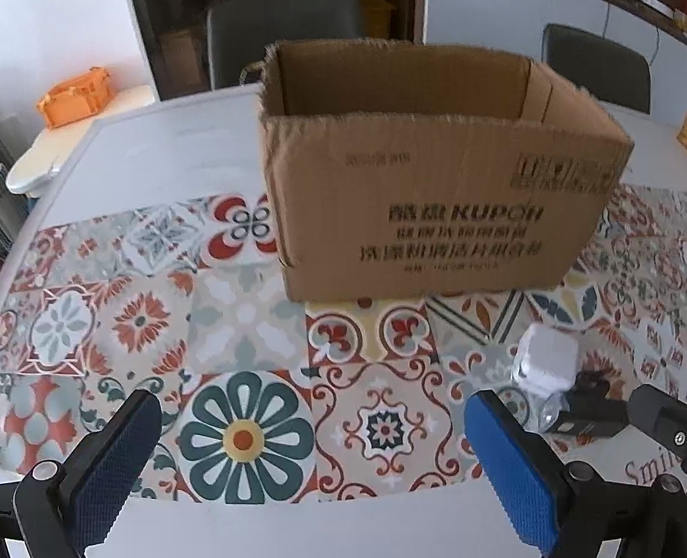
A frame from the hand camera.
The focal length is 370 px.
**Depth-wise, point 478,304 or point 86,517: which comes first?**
point 86,517

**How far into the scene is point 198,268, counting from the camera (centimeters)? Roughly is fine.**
30 centimeters

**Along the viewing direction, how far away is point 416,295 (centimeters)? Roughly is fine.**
28 centimeters

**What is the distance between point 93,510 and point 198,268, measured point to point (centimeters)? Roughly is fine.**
27 centimeters

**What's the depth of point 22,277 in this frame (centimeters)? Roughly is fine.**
30 centimeters

